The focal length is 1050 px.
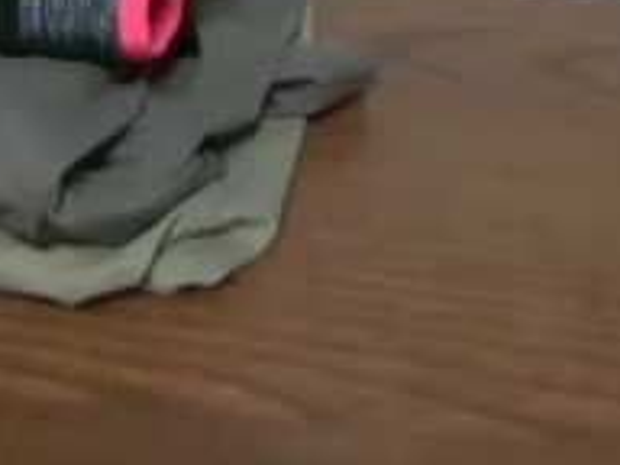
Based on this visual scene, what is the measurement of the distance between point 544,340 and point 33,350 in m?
0.167

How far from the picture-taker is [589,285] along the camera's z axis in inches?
15.14

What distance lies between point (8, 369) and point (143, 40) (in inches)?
4.52

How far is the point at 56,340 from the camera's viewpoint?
0.361 meters

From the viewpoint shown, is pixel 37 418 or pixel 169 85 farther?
pixel 169 85

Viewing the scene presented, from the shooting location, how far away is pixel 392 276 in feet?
1.270

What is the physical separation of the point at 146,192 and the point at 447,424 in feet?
0.415

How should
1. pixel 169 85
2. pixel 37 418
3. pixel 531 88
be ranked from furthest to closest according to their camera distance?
pixel 531 88, pixel 169 85, pixel 37 418

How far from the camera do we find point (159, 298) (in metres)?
0.377

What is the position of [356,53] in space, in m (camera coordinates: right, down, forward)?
(0.022, -0.082, 0.478)

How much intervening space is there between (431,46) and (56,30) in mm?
222

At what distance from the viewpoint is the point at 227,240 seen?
15.23 inches

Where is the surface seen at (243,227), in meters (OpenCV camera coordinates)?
(-0.023, -0.002, 0.393)

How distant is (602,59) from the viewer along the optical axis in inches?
20.79

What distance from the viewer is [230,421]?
0.332m

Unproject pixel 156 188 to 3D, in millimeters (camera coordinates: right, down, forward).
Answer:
(-50, -16, 368)

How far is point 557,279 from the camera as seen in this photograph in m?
0.386

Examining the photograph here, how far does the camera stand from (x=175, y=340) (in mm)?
361

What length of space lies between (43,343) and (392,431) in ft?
0.383

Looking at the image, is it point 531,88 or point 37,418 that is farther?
point 531,88

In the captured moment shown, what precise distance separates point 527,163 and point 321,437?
6.92 inches

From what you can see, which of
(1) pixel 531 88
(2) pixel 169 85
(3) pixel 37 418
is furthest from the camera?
(1) pixel 531 88
